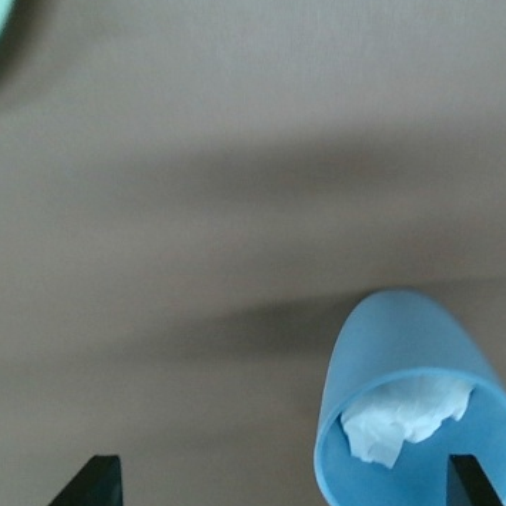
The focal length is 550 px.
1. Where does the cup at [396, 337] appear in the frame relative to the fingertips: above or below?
above
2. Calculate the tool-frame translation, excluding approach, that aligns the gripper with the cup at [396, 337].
4.2 cm to the right / 2.4 cm up
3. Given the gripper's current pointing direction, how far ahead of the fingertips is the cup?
6.8 cm
